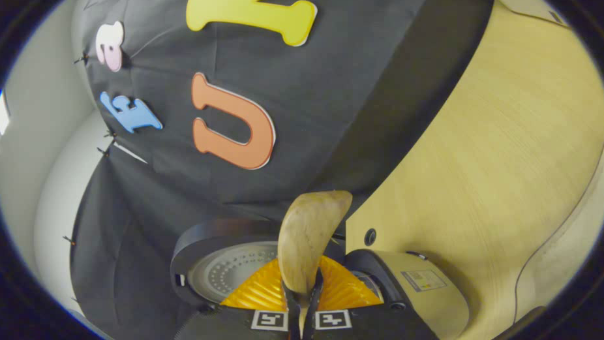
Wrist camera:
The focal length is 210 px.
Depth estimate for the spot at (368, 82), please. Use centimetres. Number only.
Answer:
38.7
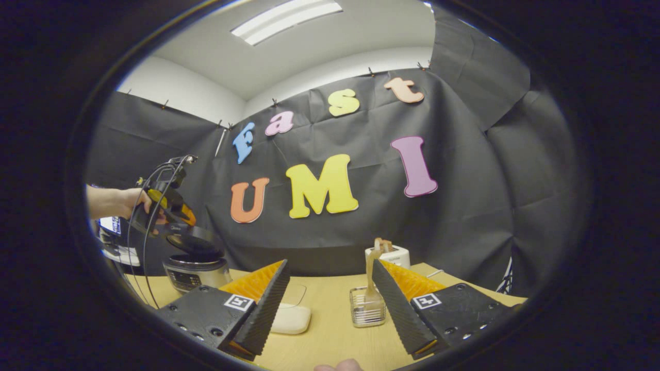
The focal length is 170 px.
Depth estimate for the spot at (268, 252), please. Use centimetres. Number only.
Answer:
80.5
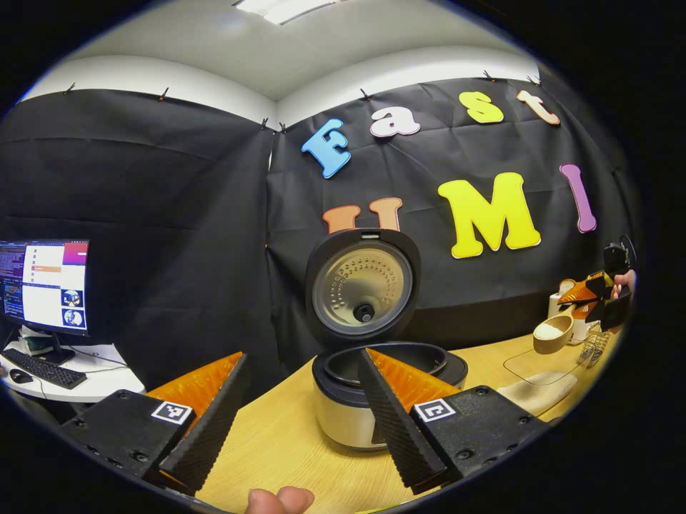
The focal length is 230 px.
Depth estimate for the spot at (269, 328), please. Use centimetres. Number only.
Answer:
88.9
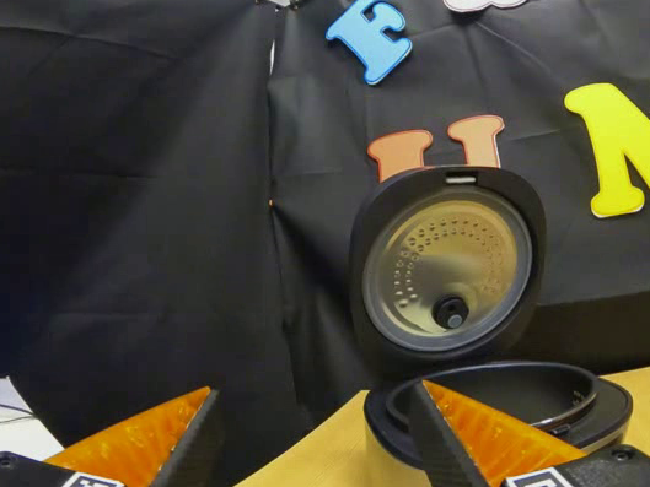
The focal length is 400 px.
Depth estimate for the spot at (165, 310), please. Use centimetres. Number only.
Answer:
80.0
